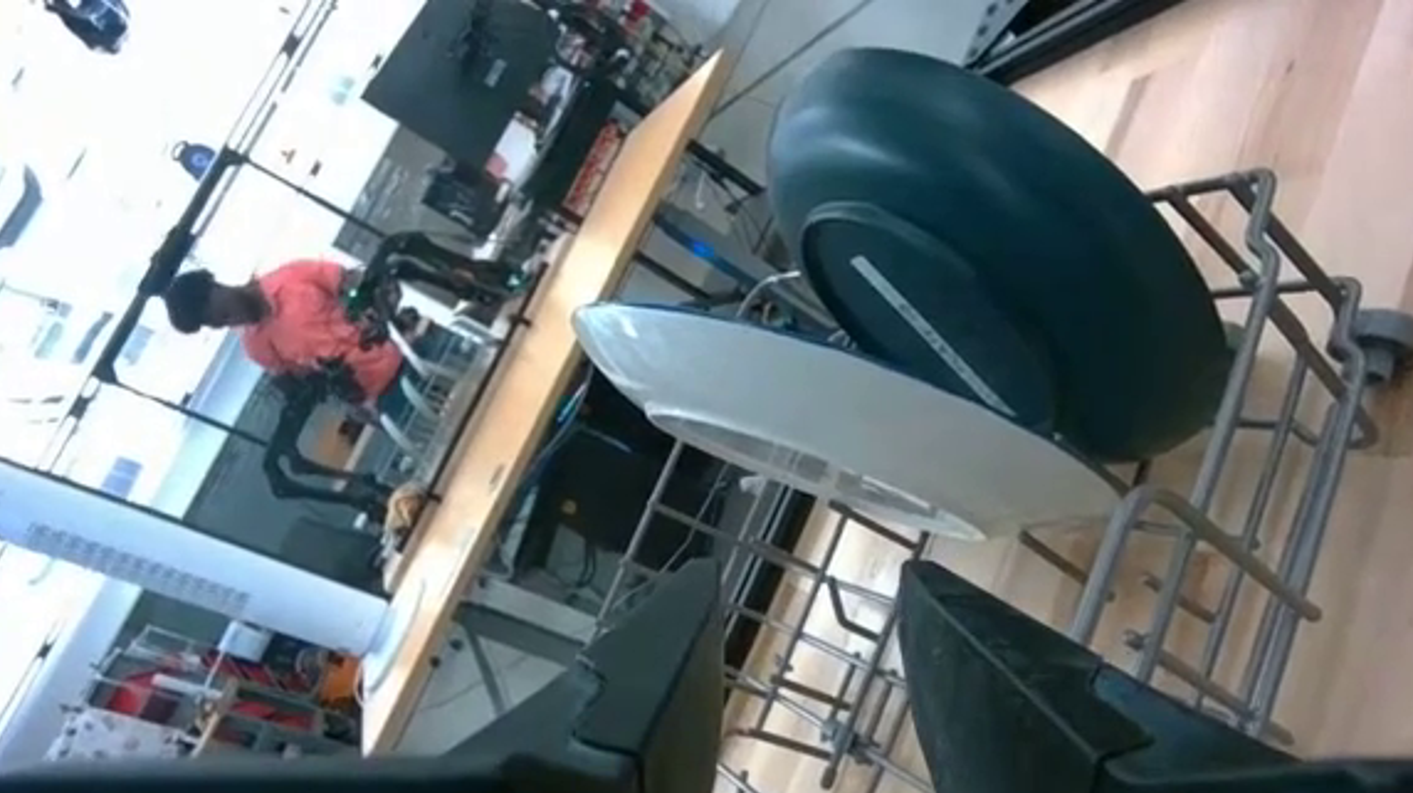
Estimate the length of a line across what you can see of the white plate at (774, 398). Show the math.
Actual size ≈ 17.5 cm
Edge pixels: (574, 322), (1075, 520)
Size in pixels = sqrt((1075 - 574)^2 + (520 - 322)^2) = 539 px
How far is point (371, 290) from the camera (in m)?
2.844
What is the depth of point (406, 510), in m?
2.431
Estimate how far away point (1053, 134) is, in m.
0.199
